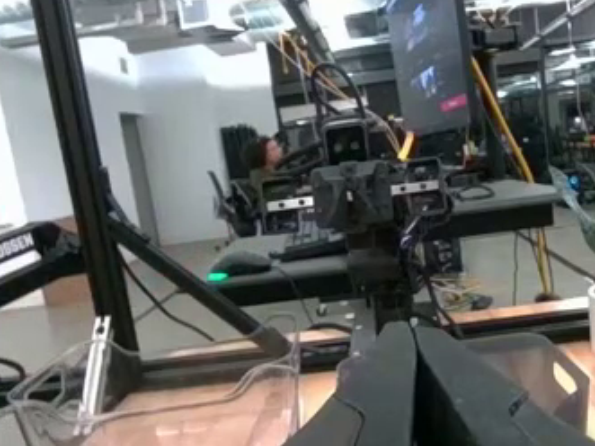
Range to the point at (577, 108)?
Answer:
438 cm
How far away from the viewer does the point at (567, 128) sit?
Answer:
439 cm
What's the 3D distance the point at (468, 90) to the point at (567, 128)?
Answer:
388 cm
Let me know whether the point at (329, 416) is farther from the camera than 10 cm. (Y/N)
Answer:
N
